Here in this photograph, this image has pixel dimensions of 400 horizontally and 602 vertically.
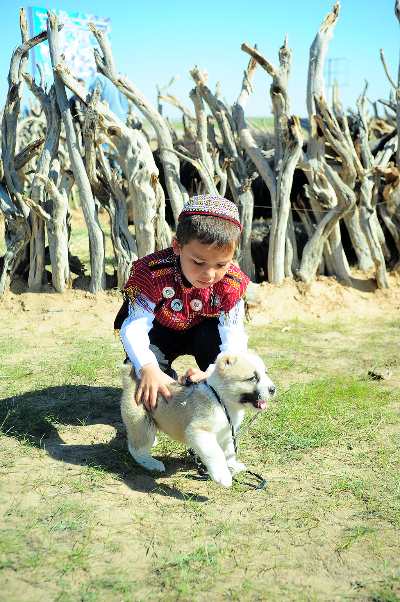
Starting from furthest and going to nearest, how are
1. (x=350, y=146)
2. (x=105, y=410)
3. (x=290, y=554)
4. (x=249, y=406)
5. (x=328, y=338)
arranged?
1. (x=350, y=146)
2. (x=328, y=338)
3. (x=105, y=410)
4. (x=249, y=406)
5. (x=290, y=554)

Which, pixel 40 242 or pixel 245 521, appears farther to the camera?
pixel 40 242

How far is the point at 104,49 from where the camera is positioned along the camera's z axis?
18.6ft

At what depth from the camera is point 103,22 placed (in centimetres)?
924

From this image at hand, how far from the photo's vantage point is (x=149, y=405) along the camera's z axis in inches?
99.8

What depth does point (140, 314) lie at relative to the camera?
109 inches

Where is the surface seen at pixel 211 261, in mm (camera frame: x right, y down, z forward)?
(60, -215, 2441)

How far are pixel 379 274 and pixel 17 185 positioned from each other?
507 centimetres

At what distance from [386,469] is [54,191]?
15.0ft

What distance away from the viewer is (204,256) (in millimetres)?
2430

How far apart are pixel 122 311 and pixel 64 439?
91 centimetres

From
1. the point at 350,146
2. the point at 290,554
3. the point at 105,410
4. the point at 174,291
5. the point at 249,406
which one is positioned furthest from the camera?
the point at 350,146

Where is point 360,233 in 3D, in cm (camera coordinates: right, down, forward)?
(232, -97, 654)

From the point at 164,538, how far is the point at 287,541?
0.56m

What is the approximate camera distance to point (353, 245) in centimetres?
662

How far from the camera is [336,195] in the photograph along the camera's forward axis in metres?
6.01

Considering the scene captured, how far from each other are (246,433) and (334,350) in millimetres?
2064

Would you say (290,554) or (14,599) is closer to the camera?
(14,599)

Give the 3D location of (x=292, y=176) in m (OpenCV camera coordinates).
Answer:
(1.23, -1.65, 6.00)

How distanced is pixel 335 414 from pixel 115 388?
1756 millimetres

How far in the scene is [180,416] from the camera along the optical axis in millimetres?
2420

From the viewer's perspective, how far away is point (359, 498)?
2393 mm

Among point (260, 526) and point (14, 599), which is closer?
point (14, 599)
